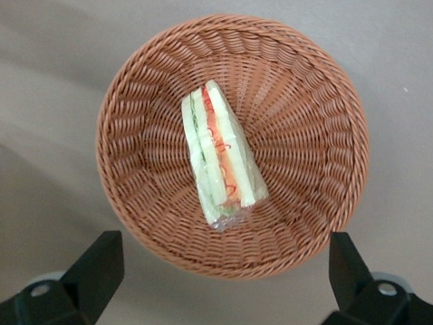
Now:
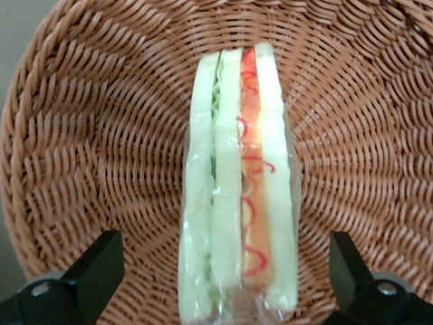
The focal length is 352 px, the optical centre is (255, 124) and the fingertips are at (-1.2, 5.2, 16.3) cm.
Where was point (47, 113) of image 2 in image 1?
[117, 140]
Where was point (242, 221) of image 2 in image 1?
[223, 175]
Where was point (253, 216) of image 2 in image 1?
[226, 171]
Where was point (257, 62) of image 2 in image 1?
[209, 94]
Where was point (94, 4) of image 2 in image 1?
[130, 80]
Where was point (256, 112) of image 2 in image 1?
[215, 121]
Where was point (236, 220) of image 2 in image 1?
[219, 176]
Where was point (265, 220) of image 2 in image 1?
[231, 171]
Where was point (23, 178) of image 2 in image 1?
[114, 178]
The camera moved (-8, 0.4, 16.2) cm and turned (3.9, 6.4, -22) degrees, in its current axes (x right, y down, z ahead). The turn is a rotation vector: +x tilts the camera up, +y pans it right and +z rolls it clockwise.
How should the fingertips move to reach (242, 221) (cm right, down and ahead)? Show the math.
In image 1: (223, 175)
Lens distortion: small
Without the rotation = (223, 175) rotated by (-3.9, -6.4, 22) degrees = (161, 177)
Disparity in x = 161 - 242 = -81 px
Pixels from centre = 161 - 255 = -94 px
Depth = (focal length · move right - pixels from centre · move ahead) / disparity = (352 · (-8) - (-94) · 16.2) / (-81) = (-2816 - (-1522.8)) / (-81) = -1293.2 / (-81) = 16.0 cm
Right of the camera = (x - centre x) · depth / focal length = (242 - 255) · 16.0 / 352 = -0.6 cm
Down from the camera = (y - centre y) · depth / focal length = (221 - 124) · 16.0 / 352 = 4.4 cm
Offset = (right, down, depth) - fingertips = (-0.6, 4.4, 16.0) - (-1.2, 5.2, 16.3) = (0.6, -0.8, -0.3) cm
Would closing now pinch that exact spot? yes
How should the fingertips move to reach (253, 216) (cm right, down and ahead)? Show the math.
In image 1: (226, 171)
Lens distortion: small
Without the rotation = (226, 171) rotated by (-3.9, -6.4, 22) degrees = (166, 174)
Disparity in x = 166 - 253 = -87 px
Pixels from centre = 166 - 255 = -89 px
Depth = (focal length · move right - pixels from centre · move ahead) / disparity = (352 · (-8) - (-89) · 16.2) / (-87) = (-2816 - (-1441.8)) / (-87) = -1374.2 / (-87) = 15.8 cm
Right of the camera = (x - centre x) · depth / focal length = (253 - 255) · 15.8 / 352 = -0.1 cm
Down from the camera = (y - centre y) · depth / focal length = (216 - 124) · 15.8 / 352 = 4.1 cm
Offset = (right, down, depth) - fingertips = (-0.1, 4.1, 15.8) - (-1.2, 5.2, 16.3) = (1.1, -1.1, -0.5) cm
Would closing now pinch that exact spot? maybe
